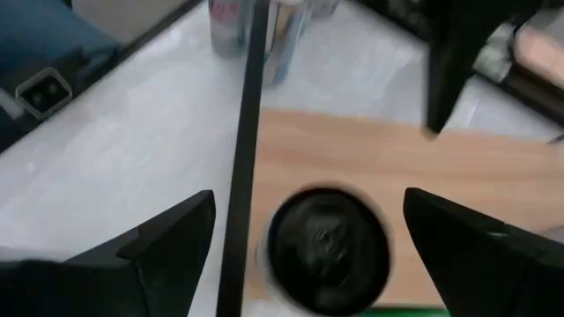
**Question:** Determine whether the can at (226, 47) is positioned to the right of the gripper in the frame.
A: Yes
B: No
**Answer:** B

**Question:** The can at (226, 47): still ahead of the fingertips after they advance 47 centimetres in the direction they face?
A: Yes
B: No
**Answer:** B

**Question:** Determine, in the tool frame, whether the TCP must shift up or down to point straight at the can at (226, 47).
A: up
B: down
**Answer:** A

